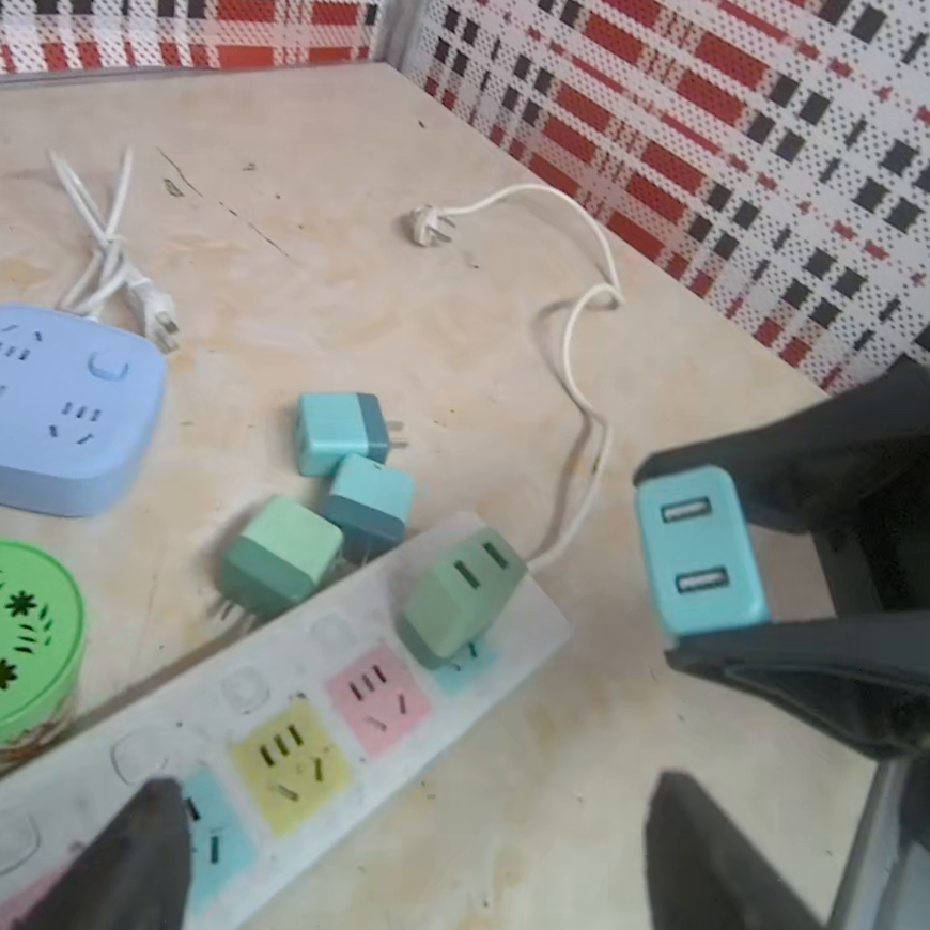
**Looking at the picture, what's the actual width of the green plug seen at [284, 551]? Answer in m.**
0.042

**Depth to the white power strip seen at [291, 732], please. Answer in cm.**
26.7

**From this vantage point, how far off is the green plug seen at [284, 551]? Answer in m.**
0.323

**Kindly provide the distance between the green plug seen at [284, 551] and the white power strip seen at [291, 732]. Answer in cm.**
7.8

